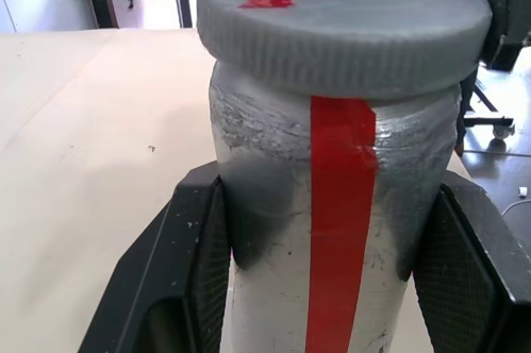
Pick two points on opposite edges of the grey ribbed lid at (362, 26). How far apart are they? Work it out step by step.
Real span: about 4.4 cm
Edges: (198, 9), (484, 40)
Span in the image = sqrt((484 - 198)^2 + (40 - 9)^2) = 288 px
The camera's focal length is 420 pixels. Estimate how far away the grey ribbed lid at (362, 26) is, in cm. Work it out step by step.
Distance = focal length * real span / span in the image = 420 * 4.4 / 288 = 6.4 cm
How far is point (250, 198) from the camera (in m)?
0.072
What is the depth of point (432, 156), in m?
0.067
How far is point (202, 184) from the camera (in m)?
0.077
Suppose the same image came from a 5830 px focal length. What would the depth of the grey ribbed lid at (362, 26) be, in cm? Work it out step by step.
Distance = focal length * real span / span in the image = 5830 * 4.4 / 288 = 89.1 cm
